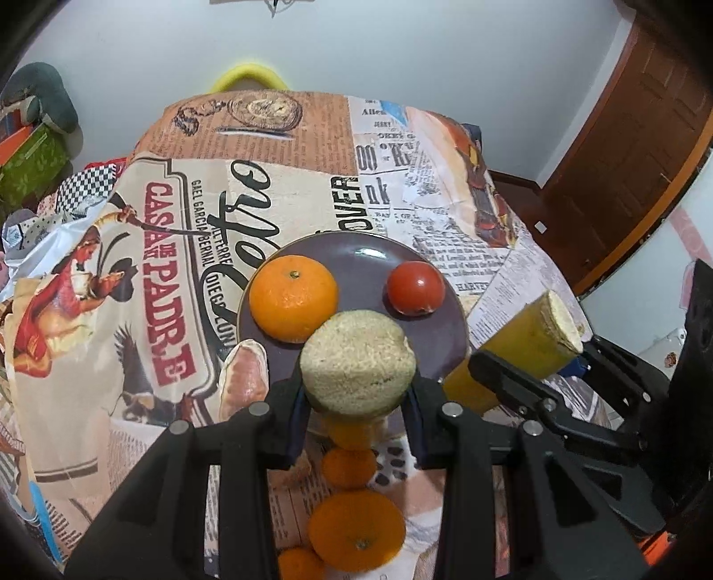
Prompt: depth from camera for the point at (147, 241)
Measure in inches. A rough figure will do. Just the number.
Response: 9

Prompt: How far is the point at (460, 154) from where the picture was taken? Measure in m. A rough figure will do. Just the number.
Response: 0.43

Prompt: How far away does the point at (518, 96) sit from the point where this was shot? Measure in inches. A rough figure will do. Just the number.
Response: 43

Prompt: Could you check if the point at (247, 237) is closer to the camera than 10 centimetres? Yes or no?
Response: no

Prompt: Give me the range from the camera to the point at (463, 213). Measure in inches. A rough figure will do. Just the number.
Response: 15

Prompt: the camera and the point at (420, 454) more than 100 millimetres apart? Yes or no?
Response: no

